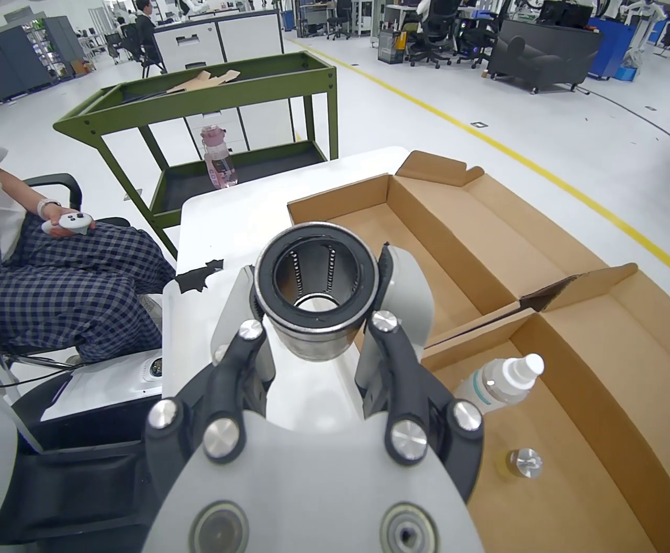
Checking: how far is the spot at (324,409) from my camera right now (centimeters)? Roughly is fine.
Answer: The camera is 30 cm from the spot at (324,409).
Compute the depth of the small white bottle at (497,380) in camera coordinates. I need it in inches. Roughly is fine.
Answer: The camera is 8 in from the small white bottle at (497,380).
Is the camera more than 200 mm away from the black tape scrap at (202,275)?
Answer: Yes.
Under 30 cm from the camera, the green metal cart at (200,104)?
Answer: No.
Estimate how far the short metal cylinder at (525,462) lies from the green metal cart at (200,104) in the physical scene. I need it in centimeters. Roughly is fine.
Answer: Just about 87 cm.
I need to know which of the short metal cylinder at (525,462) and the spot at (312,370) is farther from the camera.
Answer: I think the spot at (312,370).
